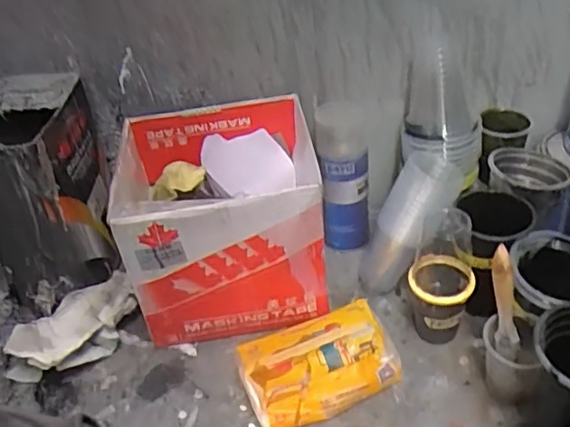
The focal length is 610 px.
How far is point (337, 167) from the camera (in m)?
0.752
